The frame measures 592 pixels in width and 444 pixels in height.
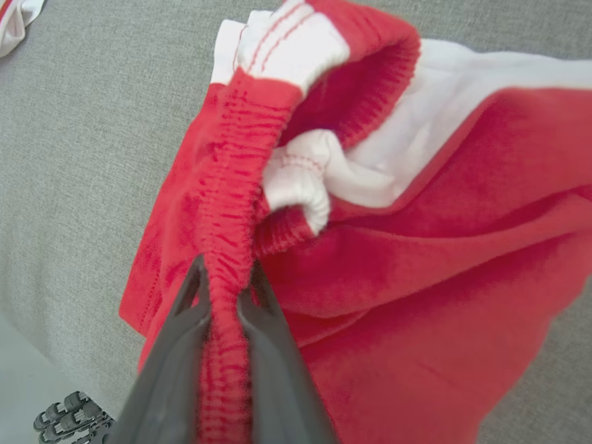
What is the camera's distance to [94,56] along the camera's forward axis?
0.20 m

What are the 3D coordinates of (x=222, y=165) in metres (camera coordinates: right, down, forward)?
(-0.017, -0.013, 0.077)

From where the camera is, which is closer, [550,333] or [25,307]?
[550,333]

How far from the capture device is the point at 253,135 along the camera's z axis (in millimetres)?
75

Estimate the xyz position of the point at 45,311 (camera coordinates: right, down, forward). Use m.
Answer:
(-0.176, 0.063, 0.218)

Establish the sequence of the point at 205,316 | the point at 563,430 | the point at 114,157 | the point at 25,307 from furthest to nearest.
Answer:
the point at 25,307, the point at 114,157, the point at 563,430, the point at 205,316

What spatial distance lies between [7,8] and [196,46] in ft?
0.58

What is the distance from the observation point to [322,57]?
7.4 centimetres

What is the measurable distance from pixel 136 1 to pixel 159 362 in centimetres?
22.1

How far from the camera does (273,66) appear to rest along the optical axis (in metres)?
0.07

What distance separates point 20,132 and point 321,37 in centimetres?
26.1

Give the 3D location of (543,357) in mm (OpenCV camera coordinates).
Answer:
(79, 44, 124)

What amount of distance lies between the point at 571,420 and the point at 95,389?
23.5 centimetres

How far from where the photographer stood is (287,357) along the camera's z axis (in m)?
0.07

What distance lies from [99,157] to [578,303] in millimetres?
228

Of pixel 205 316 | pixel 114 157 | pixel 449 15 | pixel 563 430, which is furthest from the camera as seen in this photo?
pixel 114 157

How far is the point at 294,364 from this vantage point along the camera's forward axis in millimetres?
64

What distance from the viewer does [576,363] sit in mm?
121

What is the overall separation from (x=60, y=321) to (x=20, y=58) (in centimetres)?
20.6

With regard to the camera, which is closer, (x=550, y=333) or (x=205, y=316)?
(x=205, y=316)

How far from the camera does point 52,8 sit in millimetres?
229

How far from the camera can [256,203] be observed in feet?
0.26

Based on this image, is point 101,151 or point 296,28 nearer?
point 296,28
